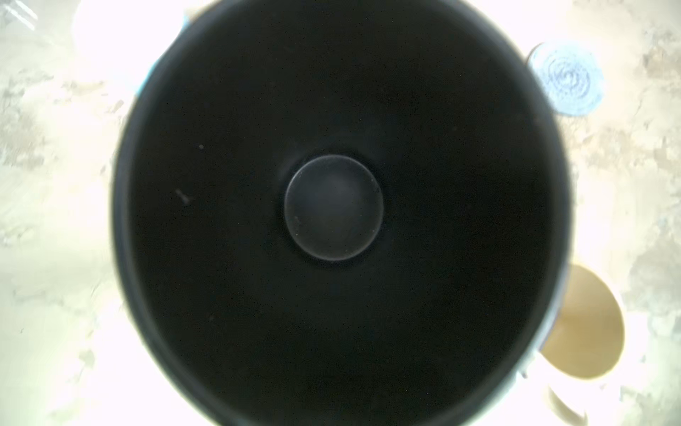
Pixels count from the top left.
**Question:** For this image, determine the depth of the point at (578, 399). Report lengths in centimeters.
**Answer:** about 25.0cm

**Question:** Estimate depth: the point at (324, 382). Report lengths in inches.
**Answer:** about 2.6in

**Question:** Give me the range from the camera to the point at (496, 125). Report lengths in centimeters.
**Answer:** about 5.5cm

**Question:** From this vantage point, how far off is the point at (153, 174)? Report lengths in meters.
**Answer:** about 0.053m

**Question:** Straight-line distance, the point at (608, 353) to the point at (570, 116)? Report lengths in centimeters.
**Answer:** about 27.8cm

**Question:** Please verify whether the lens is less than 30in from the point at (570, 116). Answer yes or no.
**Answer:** yes

